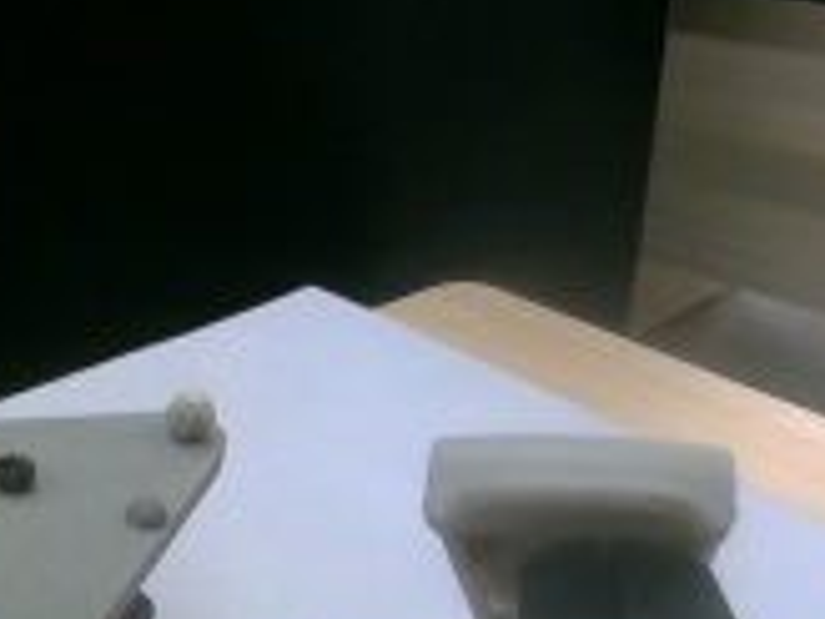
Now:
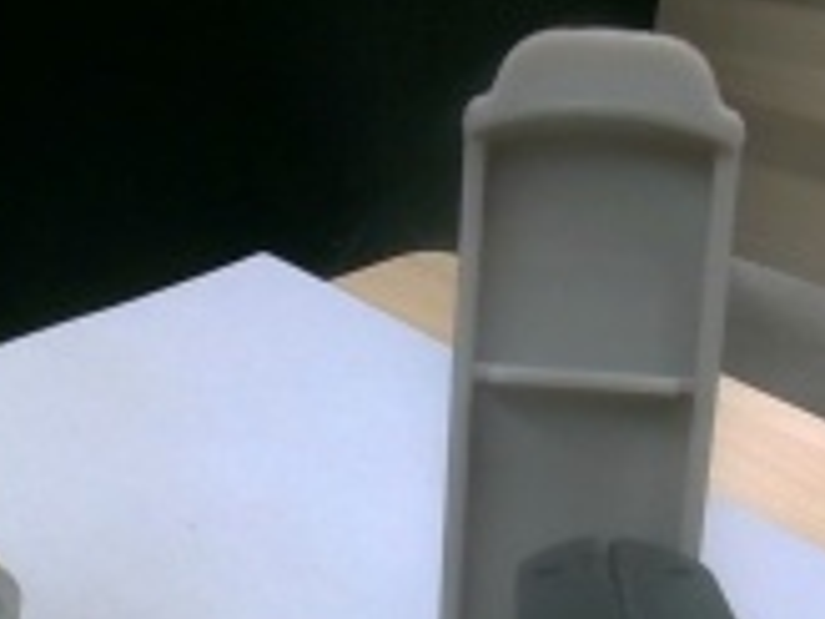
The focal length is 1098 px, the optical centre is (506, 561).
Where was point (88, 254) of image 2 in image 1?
[140, 301]
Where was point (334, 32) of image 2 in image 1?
[362, 91]
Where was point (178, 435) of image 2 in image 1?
[245, 441]
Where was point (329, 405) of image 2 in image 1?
[376, 412]
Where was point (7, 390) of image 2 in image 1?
[91, 408]
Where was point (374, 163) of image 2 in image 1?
[401, 211]
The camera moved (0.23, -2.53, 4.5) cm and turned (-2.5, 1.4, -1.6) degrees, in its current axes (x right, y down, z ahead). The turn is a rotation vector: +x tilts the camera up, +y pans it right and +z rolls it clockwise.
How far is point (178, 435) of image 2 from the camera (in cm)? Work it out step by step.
Match in image 1: (245, 441)
Lens distortion: small
Without the rotation = (245, 441) rotated by (2.5, -1.4, 1.6) degrees = (219, 384)
Disparity in y = 384 - 435 = -51 px
Pixels from centre = 384 - 561 = -177 px
Depth = (focal length * move down - pixels from centre * move ahead) / disparity = (1098 * (-2.53) - (-177) * 4.5) / (-51) = (-2777.94 - (-796.5)) / (-51) = -1981.44 / (-51) = 38.9 cm
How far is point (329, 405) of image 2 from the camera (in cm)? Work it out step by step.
Match in image 1: (376, 412)
Lens distortion: small
Without the rotation = (376, 412) rotated by (2.5, -1.4, 1.6) degrees = (353, 358)
Disparity in y = 358 - 405 = -47 px
Pixels from centre = 358 - 561 = -203 px
Depth = (focal length * move down - pixels from centre * move ahead) / disparity = (1098 * (-2.53) - (-203) * 4.5) / (-47) = (-2777.94 - (-913.5)) / (-47) = -1864.44 / (-47) = 39.7 cm
